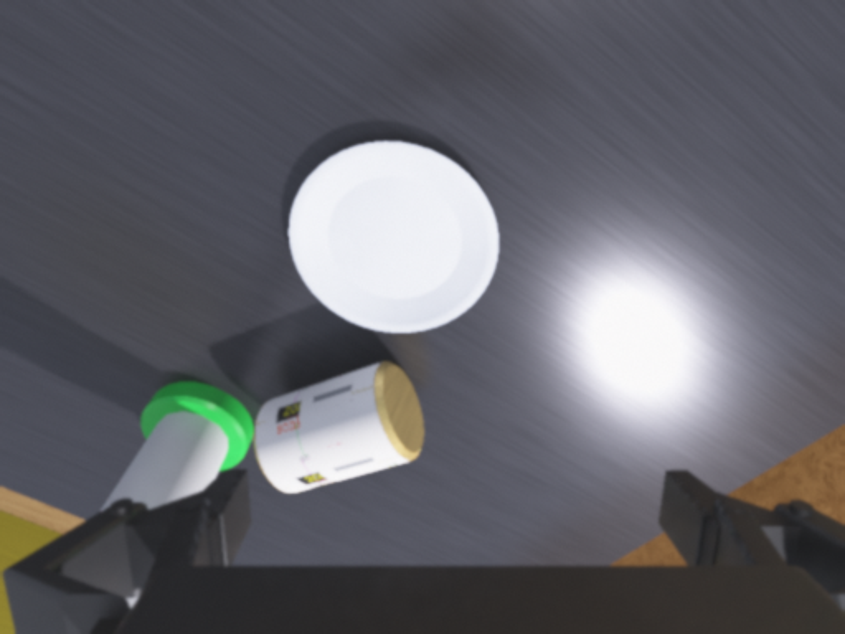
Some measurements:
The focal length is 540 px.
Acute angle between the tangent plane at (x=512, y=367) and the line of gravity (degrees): 90
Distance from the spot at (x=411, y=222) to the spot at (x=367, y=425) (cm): 13.9
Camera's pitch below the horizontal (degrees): 56
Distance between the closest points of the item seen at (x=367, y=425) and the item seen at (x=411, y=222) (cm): 2.4
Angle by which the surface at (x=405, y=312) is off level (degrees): 23
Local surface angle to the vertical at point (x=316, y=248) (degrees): 67
